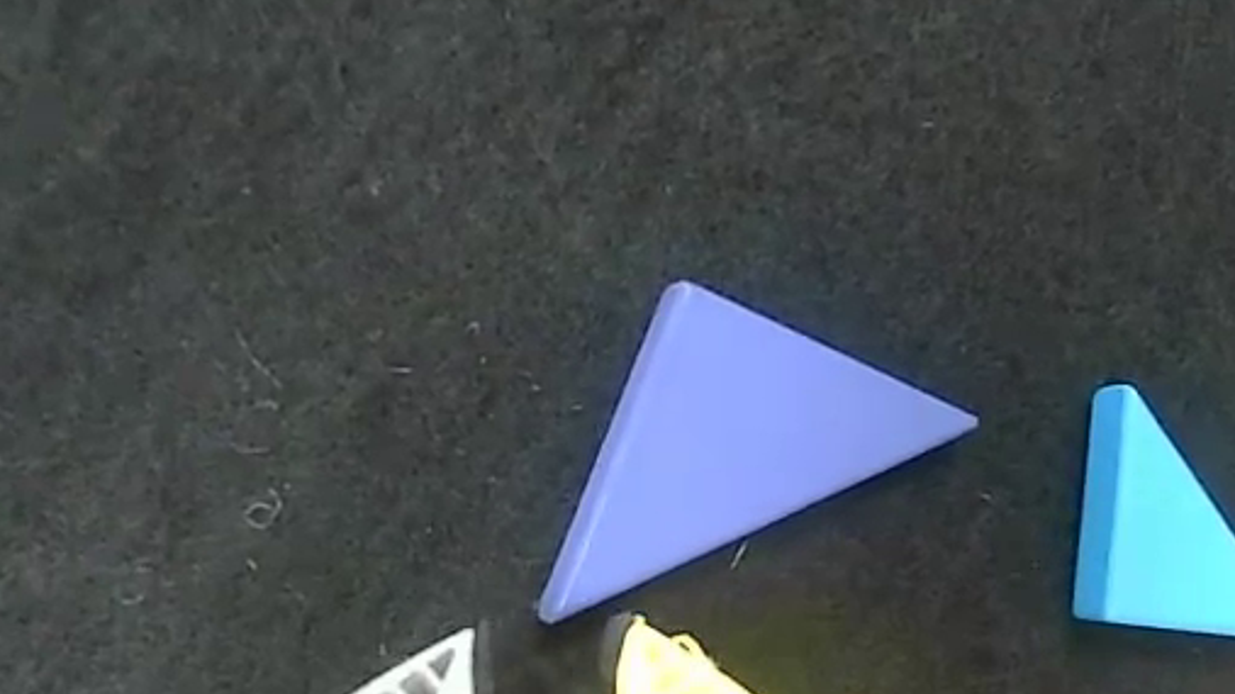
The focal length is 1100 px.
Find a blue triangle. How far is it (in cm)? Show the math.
Location: (744, 424)
Edge pixels: (659, 305), (761, 526)
Apparent size = √((761 - 659)² + (526 - 305)²) = 243 px
Physical size ≈ 3.3 cm
Depth = focal length × physical size / apparent size = 1100 × 3.3 / 243 = 14.9 cm
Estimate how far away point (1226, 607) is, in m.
0.161
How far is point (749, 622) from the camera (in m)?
0.156
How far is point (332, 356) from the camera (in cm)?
14.5
